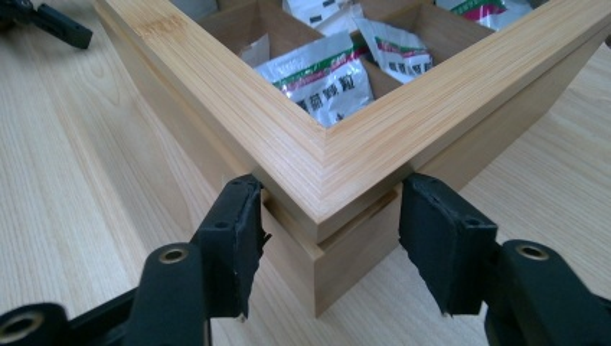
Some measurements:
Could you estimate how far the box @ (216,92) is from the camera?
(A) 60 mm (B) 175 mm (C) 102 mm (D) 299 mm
(C) 102 mm
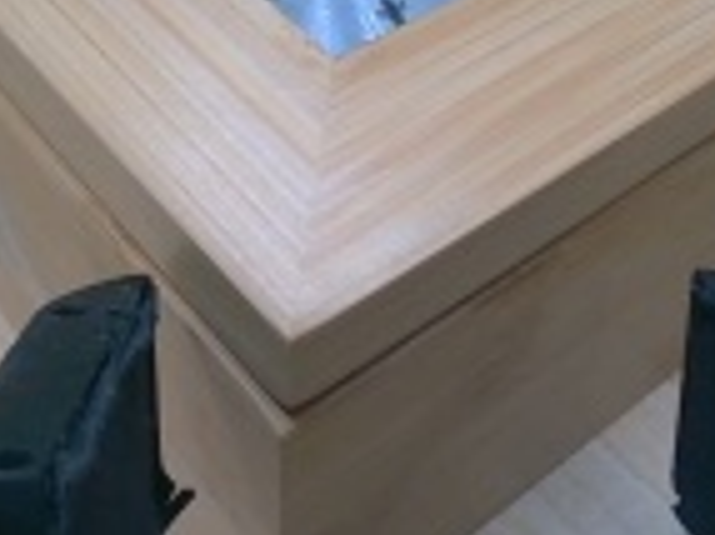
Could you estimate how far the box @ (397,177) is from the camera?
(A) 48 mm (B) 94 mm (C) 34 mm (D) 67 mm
(B) 94 mm
